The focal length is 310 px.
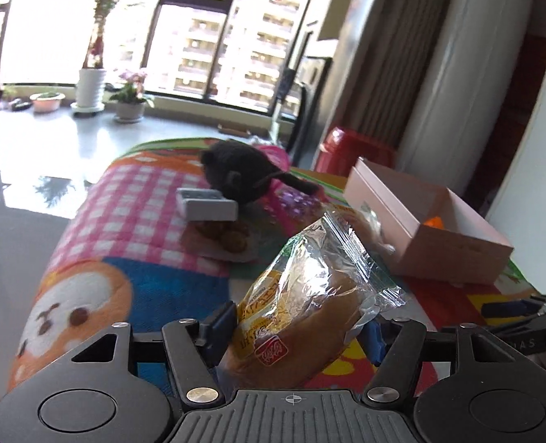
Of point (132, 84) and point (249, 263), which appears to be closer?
point (249, 263)

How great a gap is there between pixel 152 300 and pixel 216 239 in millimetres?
96

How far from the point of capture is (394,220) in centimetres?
32.5

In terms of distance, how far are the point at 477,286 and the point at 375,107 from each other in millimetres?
988

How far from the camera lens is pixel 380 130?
46.73 inches

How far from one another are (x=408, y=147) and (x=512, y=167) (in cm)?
42.7

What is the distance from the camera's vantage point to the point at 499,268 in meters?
0.34

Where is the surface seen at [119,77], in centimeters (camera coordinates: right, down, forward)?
(-134.3, -125.1, 221.3)

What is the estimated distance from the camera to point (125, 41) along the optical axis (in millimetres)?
2307

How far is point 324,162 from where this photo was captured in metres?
1.03

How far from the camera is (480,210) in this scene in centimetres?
111.6

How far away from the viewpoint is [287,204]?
1.114 ft

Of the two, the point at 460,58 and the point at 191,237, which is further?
the point at 460,58

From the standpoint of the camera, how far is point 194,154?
466 mm

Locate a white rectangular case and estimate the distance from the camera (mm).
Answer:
(208, 206), 261 mm

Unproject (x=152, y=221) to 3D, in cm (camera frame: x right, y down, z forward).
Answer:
(-11.5, 0.0, 27.7)

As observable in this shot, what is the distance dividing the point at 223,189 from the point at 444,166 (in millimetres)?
990

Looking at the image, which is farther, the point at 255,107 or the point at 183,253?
the point at 255,107
